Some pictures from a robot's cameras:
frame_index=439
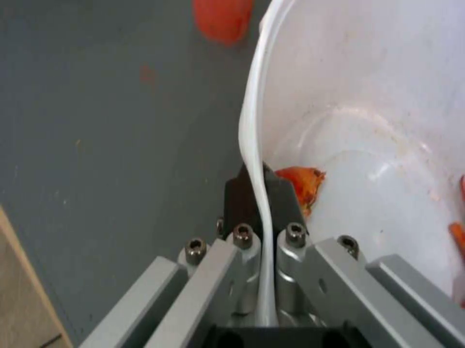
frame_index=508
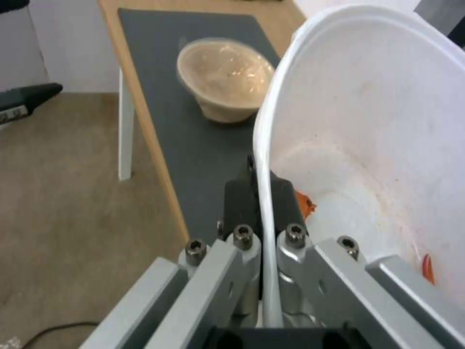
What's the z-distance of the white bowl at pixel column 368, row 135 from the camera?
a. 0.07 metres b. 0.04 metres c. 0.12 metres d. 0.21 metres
d
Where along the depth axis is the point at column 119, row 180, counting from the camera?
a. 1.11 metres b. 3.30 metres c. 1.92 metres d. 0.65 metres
a
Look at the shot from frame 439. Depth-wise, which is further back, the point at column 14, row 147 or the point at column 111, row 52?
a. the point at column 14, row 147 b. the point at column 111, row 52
b
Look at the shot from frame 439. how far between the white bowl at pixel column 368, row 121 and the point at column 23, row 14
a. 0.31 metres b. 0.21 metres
a
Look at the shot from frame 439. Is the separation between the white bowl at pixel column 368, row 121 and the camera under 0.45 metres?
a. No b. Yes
b
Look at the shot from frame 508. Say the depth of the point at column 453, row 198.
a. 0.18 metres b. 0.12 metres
a
